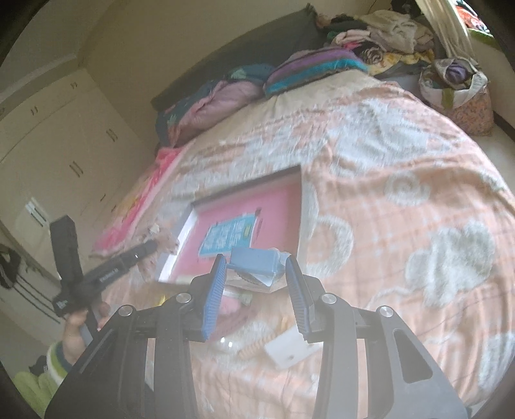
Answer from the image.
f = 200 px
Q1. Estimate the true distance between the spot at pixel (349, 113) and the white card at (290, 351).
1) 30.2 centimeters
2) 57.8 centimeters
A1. 2) 57.8 centimeters

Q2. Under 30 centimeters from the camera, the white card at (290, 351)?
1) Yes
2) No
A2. 1) Yes

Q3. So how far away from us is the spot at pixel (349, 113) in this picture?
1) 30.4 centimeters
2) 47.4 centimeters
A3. 2) 47.4 centimeters

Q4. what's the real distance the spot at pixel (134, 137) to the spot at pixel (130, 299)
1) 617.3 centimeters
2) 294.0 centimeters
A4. 2) 294.0 centimeters

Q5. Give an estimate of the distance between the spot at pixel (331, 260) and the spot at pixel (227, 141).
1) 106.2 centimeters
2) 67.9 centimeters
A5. 2) 67.9 centimeters

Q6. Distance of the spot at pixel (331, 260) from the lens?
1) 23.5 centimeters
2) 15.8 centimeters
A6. 1) 23.5 centimeters

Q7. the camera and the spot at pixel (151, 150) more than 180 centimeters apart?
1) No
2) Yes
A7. 2) Yes

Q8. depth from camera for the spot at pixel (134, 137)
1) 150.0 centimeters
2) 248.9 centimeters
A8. 2) 248.9 centimeters

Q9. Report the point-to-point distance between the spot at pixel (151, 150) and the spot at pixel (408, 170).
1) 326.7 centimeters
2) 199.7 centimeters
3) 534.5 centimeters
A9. 1) 326.7 centimeters

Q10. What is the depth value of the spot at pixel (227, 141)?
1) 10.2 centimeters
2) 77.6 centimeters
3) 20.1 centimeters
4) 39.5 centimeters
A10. 2) 77.6 centimeters

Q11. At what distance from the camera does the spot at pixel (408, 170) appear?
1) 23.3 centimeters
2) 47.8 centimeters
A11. 1) 23.3 centimeters

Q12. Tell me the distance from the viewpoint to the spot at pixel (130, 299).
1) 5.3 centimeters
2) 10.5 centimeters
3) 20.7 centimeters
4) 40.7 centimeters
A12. 4) 40.7 centimeters

